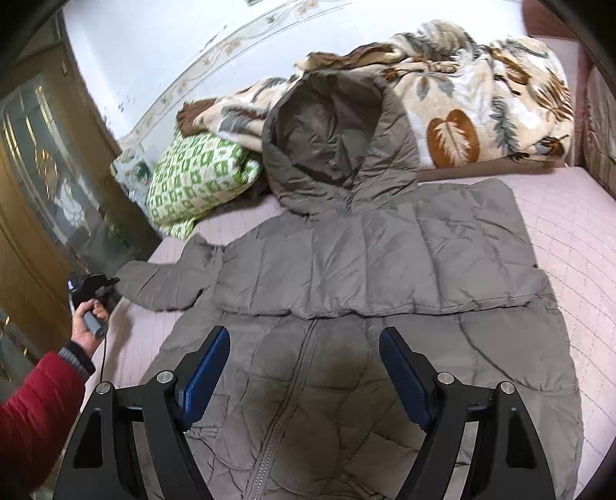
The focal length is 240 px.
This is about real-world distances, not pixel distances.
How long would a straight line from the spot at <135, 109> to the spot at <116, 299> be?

About 37.9 inches

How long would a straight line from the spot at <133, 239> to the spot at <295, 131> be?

About 41.6 inches

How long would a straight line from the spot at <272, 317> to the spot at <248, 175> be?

About 14.7 inches

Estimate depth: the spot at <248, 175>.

About 20.3 inches

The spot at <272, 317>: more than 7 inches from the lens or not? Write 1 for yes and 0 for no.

1

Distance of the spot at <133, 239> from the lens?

About 38.5 inches

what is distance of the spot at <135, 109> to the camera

About 30.2 inches

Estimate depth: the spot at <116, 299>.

About 34.5 inches

